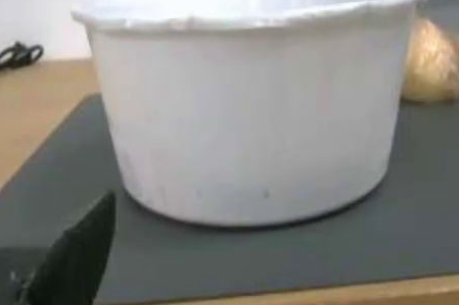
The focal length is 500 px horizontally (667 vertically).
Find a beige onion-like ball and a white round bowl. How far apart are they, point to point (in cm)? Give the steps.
Beige onion-like ball: pixel (430, 64), depth ≈ 48.4 cm
White round bowl: pixel (250, 101), depth ≈ 25.6 cm
Gap in the image plane ≈ 18.2 cm
Depth gap = 48.4 − 25.6 = 22.8 cm
Distance = √(gap in the image plane² + depth gap²) = √(18.2² + 22.8²) = 29.2 cm
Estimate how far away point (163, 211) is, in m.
0.30
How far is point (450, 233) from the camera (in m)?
0.29
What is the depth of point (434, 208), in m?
0.31
